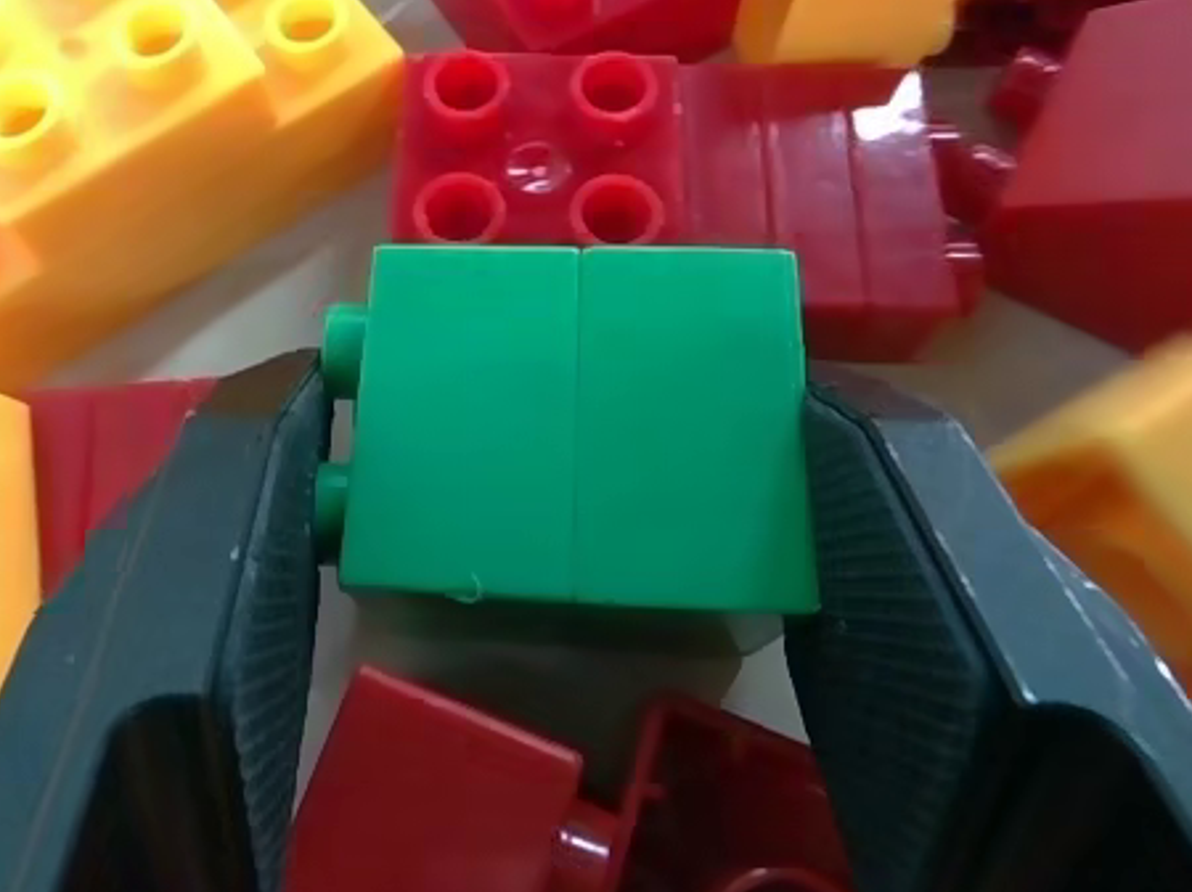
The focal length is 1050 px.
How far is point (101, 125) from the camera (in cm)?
10.6
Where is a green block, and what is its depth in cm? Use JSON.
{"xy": [562, 419], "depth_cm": 9.2}
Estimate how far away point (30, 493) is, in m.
0.10
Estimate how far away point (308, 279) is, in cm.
12.9
